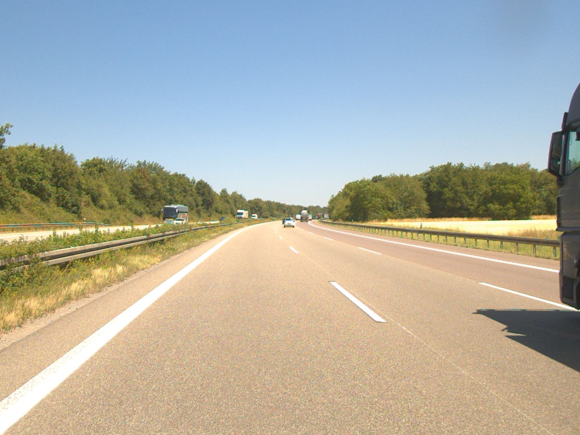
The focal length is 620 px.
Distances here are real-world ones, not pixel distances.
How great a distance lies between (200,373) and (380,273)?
39.8 ft

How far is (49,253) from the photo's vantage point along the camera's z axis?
13107 mm

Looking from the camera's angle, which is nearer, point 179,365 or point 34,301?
point 179,365

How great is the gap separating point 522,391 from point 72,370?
4420mm

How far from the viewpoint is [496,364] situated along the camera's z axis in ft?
22.0

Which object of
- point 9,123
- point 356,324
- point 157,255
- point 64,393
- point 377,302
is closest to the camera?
point 64,393

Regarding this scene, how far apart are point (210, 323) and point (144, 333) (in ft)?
3.73

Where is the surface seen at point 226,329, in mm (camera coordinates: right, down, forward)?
(-871, 1468, 8556)

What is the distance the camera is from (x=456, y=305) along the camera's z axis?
11252mm

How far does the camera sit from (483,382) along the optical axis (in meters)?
6.01

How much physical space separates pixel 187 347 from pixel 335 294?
18.7ft

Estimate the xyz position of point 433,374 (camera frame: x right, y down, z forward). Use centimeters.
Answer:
(141, 147, 621)

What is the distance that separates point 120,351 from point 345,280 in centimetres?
926

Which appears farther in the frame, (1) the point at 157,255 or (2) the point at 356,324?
(1) the point at 157,255

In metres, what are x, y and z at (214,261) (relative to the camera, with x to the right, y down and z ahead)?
(-2.59, 1.45, 21.44)

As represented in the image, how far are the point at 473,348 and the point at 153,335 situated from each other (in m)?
3.97

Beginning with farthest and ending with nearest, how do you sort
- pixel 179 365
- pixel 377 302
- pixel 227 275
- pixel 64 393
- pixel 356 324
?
pixel 227 275
pixel 377 302
pixel 356 324
pixel 179 365
pixel 64 393

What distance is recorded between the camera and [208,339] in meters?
7.89

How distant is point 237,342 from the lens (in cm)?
774

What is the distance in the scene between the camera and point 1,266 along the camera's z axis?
10.8 metres

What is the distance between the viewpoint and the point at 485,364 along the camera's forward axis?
6.68 m

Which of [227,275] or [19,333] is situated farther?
[227,275]

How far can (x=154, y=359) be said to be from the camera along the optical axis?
672 centimetres
